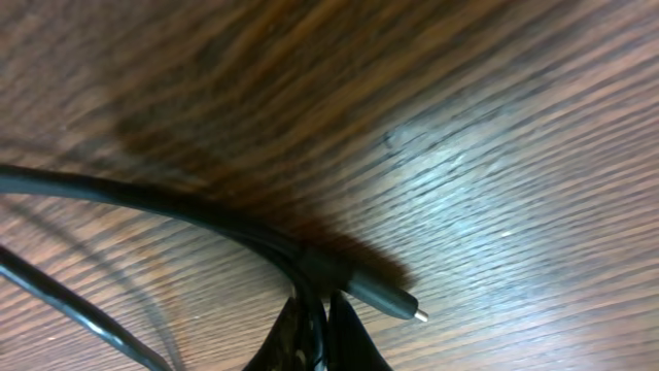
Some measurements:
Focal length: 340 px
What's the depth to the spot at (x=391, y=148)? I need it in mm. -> 64 millimetres
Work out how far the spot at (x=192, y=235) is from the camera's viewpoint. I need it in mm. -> 82 millimetres
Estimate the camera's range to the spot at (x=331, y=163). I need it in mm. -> 67 millimetres
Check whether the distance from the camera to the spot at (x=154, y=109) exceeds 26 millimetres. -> Yes
